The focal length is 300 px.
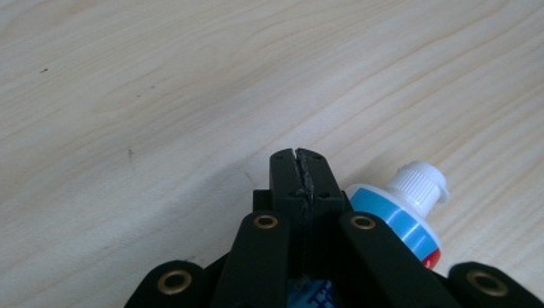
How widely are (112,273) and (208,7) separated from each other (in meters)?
0.14

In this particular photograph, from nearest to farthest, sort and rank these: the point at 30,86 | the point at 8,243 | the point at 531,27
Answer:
the point at 8,243, the point at 30,86, the point at 531,27

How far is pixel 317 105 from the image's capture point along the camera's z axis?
0.14m

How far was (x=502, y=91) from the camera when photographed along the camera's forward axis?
0.512 ft

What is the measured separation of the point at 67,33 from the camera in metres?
0.14

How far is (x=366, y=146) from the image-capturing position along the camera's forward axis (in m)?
0.14

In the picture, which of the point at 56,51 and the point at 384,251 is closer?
the point at 384,251

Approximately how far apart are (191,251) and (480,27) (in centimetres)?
19.8

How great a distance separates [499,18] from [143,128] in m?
0.21

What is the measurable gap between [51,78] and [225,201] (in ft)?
0.33

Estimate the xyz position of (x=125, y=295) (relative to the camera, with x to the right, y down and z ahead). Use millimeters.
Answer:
(-54, 52, 107)

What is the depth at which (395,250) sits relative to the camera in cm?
6.1

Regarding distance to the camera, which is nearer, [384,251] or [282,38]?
[384,251]

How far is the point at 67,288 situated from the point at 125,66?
99 mm

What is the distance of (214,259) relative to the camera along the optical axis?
11.4cm

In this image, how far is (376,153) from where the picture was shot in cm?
13.7

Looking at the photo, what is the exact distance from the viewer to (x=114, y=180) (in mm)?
121

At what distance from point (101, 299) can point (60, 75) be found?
0.335ft

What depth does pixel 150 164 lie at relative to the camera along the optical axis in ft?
0.41

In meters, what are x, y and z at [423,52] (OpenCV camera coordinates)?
(0.083, -0.056, 0.161)

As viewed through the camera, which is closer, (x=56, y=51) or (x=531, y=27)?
(x=56, y=51)

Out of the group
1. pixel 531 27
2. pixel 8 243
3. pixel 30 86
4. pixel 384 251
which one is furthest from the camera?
pixel 531 27

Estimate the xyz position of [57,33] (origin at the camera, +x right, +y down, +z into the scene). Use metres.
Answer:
(-0.108, -0.061, 0.145)
